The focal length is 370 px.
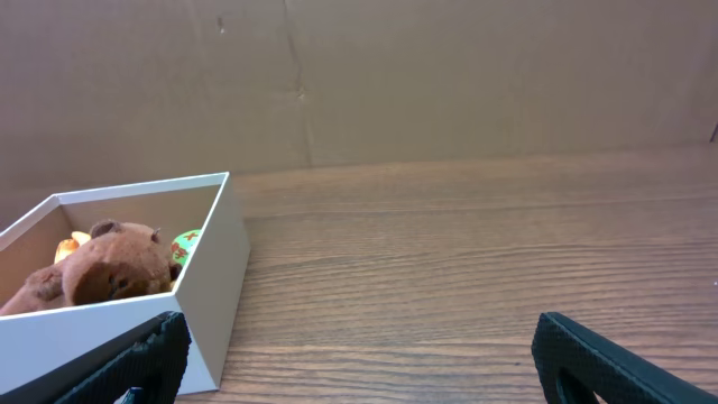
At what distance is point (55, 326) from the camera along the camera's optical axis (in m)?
0.227

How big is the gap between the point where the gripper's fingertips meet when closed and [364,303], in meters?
0.260

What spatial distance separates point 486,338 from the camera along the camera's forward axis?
0.988 ft

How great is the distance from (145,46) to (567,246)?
0.632 meters

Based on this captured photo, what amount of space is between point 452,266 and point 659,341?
0.572 ft

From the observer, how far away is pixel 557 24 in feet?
1.681

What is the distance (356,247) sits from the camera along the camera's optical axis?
16.85 inches

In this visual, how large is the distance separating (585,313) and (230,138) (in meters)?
0.547

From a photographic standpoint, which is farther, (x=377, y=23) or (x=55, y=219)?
(x=377, y=23)

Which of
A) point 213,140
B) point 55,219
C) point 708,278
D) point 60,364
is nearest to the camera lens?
point 60,364

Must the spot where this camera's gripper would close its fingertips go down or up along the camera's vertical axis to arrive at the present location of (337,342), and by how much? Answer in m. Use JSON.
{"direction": "down", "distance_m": 0.087}

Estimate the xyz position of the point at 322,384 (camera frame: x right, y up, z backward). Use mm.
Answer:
(-26, -141, -278)

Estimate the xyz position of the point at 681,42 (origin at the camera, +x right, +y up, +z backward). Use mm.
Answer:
(468, 228, -519)

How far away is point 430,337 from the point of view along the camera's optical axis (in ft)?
1.007

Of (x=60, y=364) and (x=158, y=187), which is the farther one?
(x=158, y=187)

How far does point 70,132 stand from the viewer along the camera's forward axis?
2.019 ft

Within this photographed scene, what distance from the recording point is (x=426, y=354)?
0.293 metres

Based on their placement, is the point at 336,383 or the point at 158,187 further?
the point at 158,187

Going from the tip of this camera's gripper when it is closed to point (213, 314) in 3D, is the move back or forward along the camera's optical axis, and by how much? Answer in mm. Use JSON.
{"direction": "forward", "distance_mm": 196}

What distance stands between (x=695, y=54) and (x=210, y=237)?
699 mm

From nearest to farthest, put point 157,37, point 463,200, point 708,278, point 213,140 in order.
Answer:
1. point 708,278
2. point 463,200
3. point 157,37
4. point 213,140

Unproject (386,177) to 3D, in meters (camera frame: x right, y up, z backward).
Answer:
(0.049, 0.036, -0.581)

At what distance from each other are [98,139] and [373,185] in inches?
18.89

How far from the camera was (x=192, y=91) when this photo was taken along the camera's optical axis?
57.4 centimetres

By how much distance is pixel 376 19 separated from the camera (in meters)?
0.516

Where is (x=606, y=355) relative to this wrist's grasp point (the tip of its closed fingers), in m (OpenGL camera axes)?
(0.047, 0.006, 0.027)

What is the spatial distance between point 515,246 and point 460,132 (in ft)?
0.829
